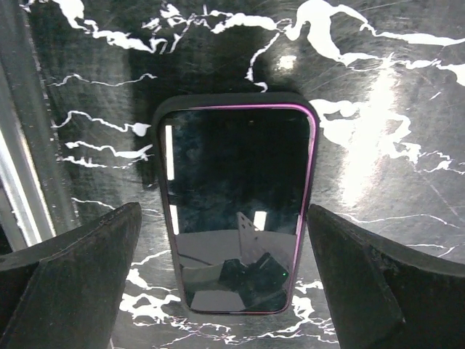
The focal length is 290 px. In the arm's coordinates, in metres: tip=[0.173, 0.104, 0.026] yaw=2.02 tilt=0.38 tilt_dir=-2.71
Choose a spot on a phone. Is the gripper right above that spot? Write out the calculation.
Phone: at (235, 153)
Going straight down, the gripper lands at: (223, 209)
Gap right in the picture: about 0.006 m
Gap up in the picture: about 0.033 m
Picture right, in the arm's axes = (cos(yaw), sin(yaw)) = (cos(2.02), sin(2.02)) = (-0.434, 0.901)
Picture up, in the arm's axes = (-sin(yaw), cos(yaw)) = (-0.901, -0.434)
Move = gap right * picture right + gap up * picture up = 0.006 * (-0.434, 0.901) + 0.033 * (-0.901, -0.434) = (-0.032, -0.009) m
Goal = tip + move = (0.173, 0.104) + (-0.032, -0.009) = (0.141, 0.095) m
Distance to move = sqrt((-0.032)^2 + (-0.009)^2) = 0.033 m
Lined up (within 0.02 m)? 0.033 >= 0.02, so no
